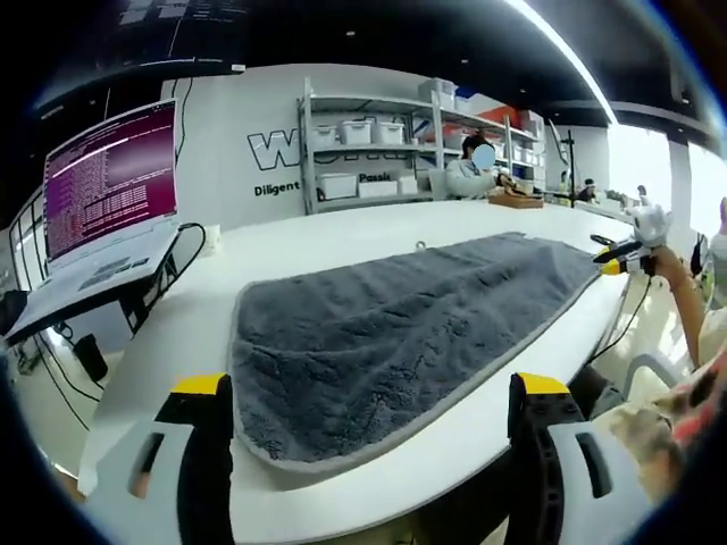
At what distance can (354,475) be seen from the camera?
4.25 inches

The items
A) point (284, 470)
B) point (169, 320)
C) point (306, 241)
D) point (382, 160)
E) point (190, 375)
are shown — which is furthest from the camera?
point (382, 160)

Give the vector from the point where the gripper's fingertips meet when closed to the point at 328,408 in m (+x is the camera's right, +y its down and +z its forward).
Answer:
(-0.026, 0.047, 0.028)

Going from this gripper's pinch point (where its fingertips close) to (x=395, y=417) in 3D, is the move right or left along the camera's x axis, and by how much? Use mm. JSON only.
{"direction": "right", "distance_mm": 22}

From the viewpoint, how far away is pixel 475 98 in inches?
125.20

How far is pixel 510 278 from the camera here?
0.328 metres

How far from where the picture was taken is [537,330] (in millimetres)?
211

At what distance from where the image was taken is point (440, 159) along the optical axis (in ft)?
8.094

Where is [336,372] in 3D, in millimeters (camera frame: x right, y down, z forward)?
(-26, 83, 186)

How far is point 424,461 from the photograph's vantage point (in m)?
0.113

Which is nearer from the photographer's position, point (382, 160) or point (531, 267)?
point (531, 267)

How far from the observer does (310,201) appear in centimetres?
228.8

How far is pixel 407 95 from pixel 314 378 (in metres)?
3.612

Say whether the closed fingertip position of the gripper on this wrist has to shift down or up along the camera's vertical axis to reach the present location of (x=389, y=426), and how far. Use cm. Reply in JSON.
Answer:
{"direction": "down", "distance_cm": 5.3}

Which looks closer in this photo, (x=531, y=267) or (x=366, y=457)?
(x=366, y=457)

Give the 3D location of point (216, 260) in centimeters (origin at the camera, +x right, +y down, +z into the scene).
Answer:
(-40.6, -3.2, 55.3)

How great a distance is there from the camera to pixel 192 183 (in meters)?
1.955

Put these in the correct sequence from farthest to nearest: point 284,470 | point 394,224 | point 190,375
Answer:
1. point 394,224
2. point 190,375
3. point 284,470

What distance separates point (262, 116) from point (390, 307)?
9.274 feet

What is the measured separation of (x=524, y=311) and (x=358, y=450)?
24.0 centimetres

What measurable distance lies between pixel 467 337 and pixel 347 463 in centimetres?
16.2

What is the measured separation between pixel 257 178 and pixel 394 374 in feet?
8.927

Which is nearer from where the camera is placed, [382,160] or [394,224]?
[394,224]

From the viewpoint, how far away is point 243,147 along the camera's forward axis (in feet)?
6.994

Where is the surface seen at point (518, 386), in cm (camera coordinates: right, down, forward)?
(6.5, 5.0, 8.1)

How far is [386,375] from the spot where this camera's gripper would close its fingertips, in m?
0.070

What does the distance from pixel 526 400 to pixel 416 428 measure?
97mm
